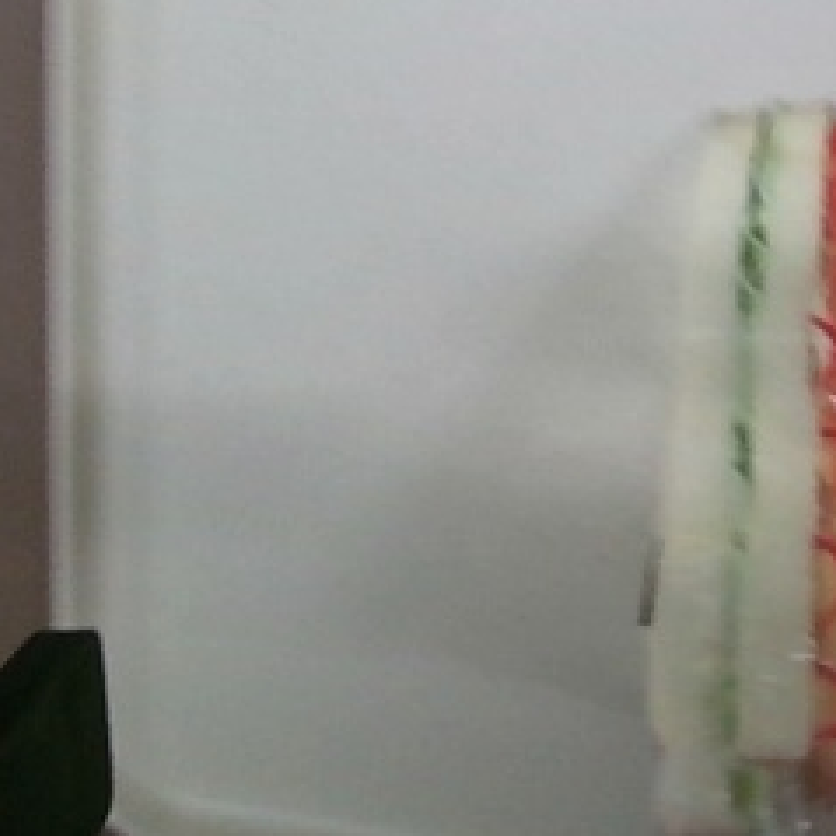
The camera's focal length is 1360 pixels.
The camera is 0.296m above the table.
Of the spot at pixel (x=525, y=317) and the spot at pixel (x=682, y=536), the spot at pixel (x=682, y=536) is higher.
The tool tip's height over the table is 0.149m.
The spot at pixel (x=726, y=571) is 0.088m above the table.
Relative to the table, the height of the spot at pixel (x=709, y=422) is 0.079m.
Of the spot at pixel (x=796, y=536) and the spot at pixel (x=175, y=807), the spot at pixel (x=175, y=807) is lower.
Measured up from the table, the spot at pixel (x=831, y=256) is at 0.069m.
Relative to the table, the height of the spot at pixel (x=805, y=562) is 0.089m.
